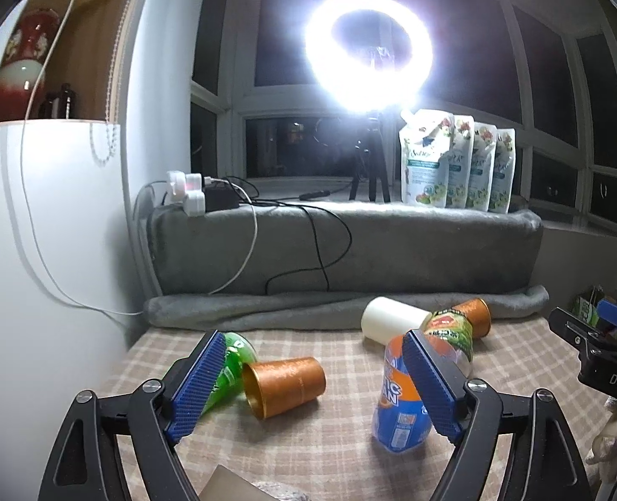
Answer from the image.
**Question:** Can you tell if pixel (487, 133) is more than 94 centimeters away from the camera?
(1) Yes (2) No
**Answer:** 2

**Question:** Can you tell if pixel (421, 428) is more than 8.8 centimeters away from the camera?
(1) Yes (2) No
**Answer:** 1

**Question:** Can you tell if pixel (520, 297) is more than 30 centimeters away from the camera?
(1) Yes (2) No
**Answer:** 1

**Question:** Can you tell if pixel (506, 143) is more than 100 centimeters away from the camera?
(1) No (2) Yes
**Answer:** 1

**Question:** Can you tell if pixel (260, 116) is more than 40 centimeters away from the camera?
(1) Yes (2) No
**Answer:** 1

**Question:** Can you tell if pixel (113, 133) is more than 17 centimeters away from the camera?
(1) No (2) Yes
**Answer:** 2

